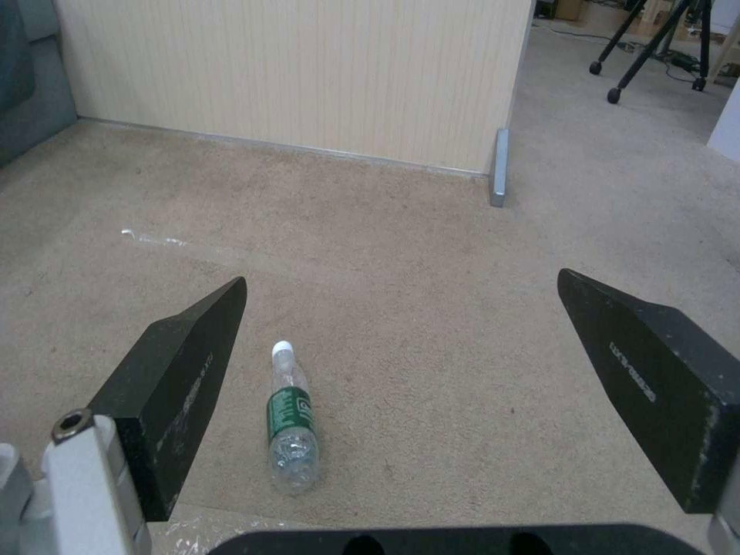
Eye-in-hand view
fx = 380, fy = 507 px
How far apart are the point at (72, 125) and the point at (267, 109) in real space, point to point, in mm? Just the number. 565
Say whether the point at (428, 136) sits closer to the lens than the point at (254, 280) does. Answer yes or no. No.
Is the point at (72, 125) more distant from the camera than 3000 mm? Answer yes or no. No.
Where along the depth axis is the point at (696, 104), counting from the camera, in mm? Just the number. 1843
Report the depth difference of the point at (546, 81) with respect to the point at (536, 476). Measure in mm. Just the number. 1336
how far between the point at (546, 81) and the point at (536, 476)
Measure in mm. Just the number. 1753
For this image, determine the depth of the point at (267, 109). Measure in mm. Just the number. 1047
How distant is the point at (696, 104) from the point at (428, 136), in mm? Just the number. 1679
